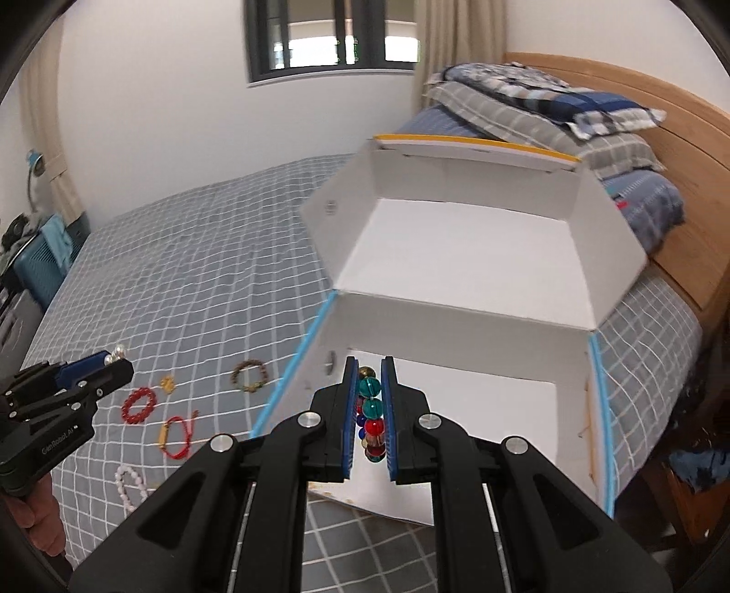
**Checking: how far is the box lid at (456, 237) from pixel (173, 388)?
(A) 0.115 meters (B) 0.240 meters (C) 1.053 meters (D) 0.503 meters**
(D)

**Determine the additional camera distance of the folded quilt at (539, 105) over the gold charm at (168, 383).
(A) 0.061 meters (B) 0.023 meters (C) 0.037 meters (D) 0.014 meters**
(A)

**How much distance separates the camera from the box lid at (456, 237)?
(A) 0.384 meters (B) 0.216 meters**
(A)

**i need the depth for pixel (529, 210)
(A) 0.402 meters (B) 0.692 meters (C) 1.192 meters**
(A)

**depth of pixel (304, 139)
(A) 0.181 meters (B) 0.996 meters (C) 0.564 meters (D) 0.320 meters**
(B)

